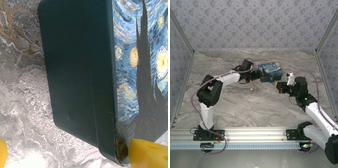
(1) How much space is there between your fingertips and the box at column 78, row 76? Tell me briefly.
Solution: It measures 2 inches.
